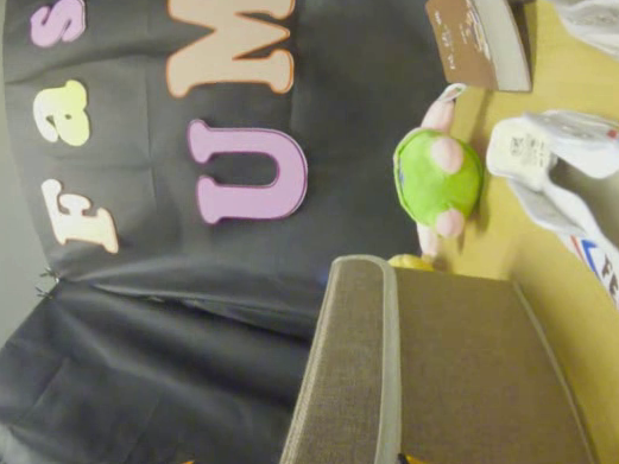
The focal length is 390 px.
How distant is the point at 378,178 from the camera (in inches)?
36.65

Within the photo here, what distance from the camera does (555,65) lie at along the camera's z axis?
0.273 meters

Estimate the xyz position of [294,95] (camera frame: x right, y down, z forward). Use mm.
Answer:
(-33, -377, 878)

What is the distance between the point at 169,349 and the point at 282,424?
1.567ft

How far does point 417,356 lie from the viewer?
206mm

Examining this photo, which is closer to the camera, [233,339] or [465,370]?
[465,370]

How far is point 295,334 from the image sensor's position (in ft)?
3.783

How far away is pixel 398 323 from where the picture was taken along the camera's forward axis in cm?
22.9

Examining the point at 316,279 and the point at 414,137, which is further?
the point at 316,279

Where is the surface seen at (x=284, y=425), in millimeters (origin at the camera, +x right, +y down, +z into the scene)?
(-62, 549, 858)

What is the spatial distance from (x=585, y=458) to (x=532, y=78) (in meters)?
0.383

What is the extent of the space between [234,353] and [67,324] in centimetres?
71.0

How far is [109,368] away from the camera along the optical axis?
1041mm

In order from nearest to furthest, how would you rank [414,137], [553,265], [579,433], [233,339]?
1. [579,433]
2. [553,265]
3. [414,137]
4. [233,339]

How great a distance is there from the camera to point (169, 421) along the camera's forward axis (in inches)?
34.12

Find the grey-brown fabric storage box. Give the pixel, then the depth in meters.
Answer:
(480, 395), 0.176 meters

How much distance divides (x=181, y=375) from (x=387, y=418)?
1.031 metres

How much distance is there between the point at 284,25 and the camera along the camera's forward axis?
0.789 metres
